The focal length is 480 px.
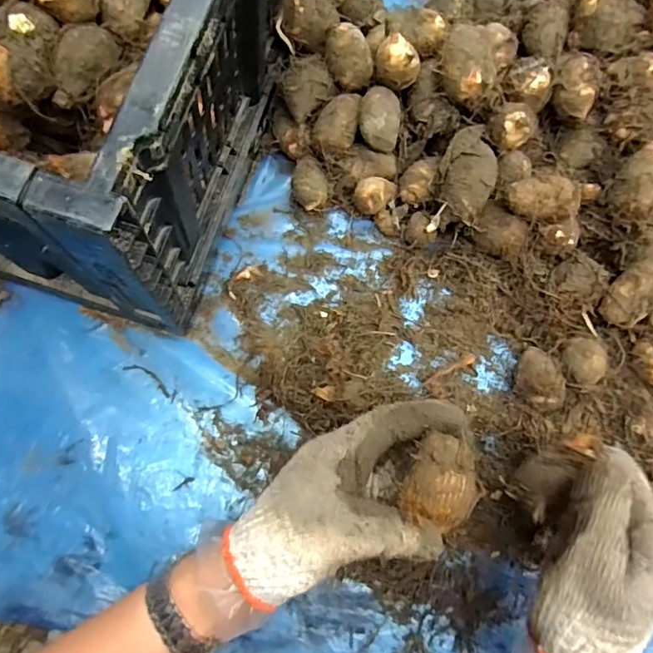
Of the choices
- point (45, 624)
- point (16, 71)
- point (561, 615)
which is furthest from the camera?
point (45, 624)

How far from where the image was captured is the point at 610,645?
0.242m

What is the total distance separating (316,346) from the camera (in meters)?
0.379

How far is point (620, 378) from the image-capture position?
378mm

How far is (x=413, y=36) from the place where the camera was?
1.184 ft

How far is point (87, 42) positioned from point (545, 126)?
13.65 inches

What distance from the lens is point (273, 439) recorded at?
14.67 inches

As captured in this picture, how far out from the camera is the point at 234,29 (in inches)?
11.74

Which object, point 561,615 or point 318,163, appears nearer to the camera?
point 561,615

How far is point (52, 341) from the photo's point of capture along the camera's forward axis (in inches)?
15.09

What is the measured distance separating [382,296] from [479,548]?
203 millimetres

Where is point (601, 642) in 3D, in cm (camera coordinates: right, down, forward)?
(13.6, 15.6, 24.2)

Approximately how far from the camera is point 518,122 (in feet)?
1.171

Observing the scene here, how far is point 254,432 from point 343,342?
98 mm

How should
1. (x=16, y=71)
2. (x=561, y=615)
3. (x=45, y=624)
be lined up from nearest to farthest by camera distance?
(x=561, y=615) → (x=16, y=71) → (x=45, y=624)

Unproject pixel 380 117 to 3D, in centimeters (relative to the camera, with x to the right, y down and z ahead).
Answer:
(4.2, -16.2, 37.4)

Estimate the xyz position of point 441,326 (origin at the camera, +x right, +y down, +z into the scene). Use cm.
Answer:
(9.3, 0.0, 39.2)

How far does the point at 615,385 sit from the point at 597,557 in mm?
176

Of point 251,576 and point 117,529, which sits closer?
point 251,576

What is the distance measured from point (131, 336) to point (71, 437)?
8.6 cm

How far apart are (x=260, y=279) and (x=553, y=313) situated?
0.233m

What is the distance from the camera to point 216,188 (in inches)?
14.59

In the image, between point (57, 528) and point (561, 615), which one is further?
point (57, 528)
